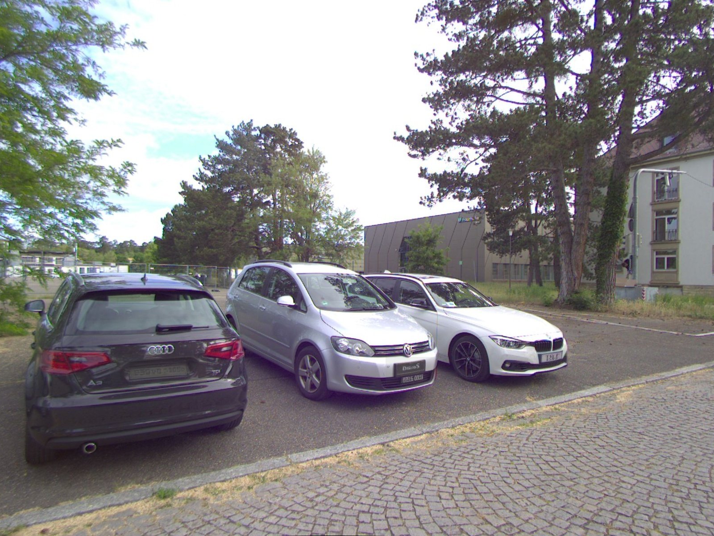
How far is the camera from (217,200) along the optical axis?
48075 mm

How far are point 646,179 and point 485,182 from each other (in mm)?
35405

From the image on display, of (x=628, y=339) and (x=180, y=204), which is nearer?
(x=628, y=339)

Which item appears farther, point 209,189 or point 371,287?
point 209,189

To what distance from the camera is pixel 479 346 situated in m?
6.39

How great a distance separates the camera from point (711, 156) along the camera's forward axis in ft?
126

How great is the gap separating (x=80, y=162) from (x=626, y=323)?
1465cm

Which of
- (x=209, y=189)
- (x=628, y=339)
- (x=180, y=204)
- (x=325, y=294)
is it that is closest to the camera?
(x=325, y=294)

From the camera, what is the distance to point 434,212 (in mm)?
65509

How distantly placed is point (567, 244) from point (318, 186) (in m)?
27.7

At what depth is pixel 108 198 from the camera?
1412cm

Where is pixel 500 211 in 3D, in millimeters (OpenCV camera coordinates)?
(13930, -5254, 43781)

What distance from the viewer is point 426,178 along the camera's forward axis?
664 inches

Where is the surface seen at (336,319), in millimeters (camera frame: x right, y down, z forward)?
(-244, 571, 5111)

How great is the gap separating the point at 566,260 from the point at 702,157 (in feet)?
97.4

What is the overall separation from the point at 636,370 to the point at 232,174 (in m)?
44.5

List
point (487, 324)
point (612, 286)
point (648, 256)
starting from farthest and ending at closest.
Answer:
1. point (648, 256)
2. point (612, 286)
3. point (487, 324)

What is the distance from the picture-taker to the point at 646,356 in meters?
8.35

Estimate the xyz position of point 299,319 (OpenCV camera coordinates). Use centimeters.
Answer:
(-72, 62, 543)

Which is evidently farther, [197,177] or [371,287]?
[197,177]

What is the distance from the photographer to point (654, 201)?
4193 centimetres

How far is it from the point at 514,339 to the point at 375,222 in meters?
71.8

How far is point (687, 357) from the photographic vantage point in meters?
8.57
